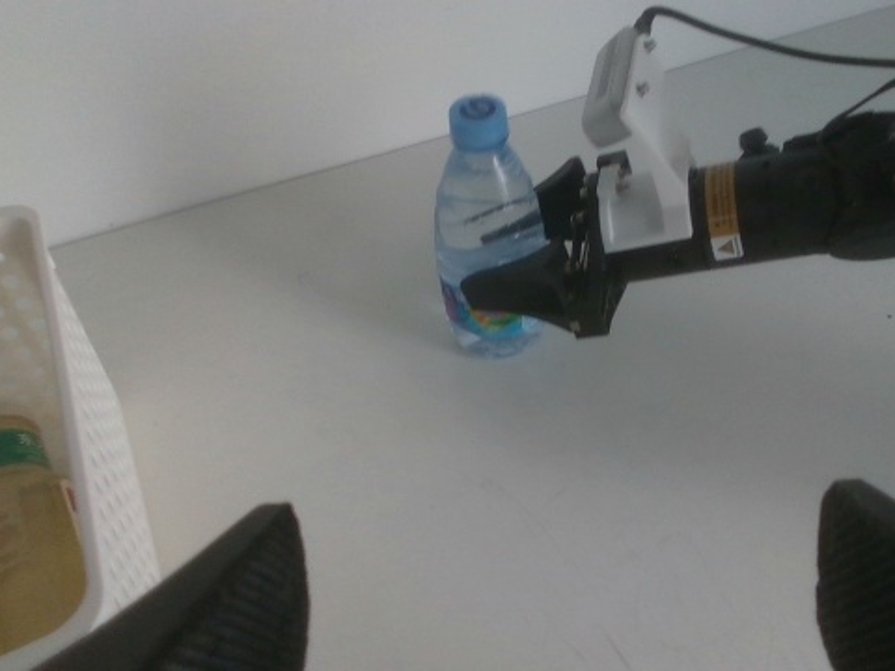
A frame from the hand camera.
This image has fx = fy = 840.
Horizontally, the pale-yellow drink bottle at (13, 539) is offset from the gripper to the left.
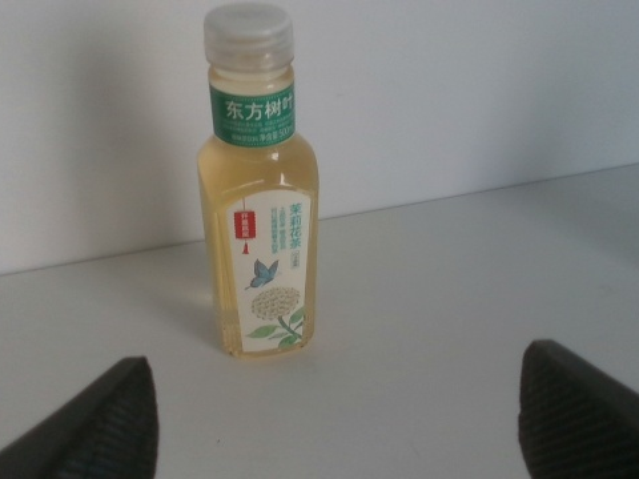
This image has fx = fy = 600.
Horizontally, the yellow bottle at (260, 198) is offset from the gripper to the left.
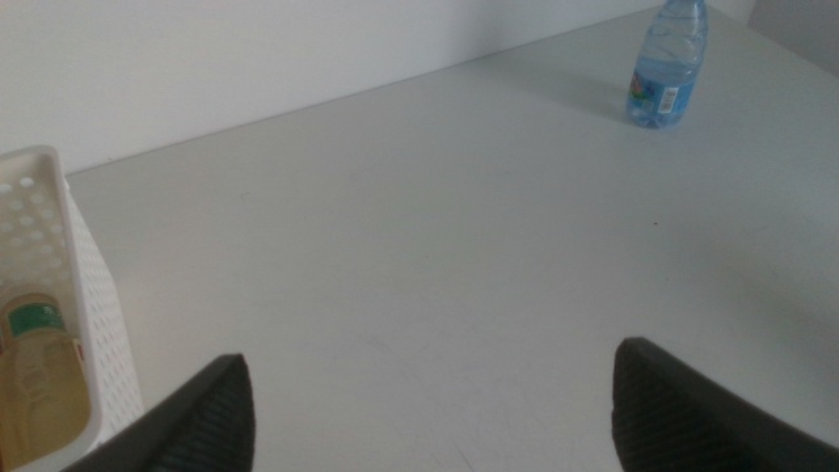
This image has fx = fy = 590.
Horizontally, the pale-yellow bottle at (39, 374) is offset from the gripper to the left.
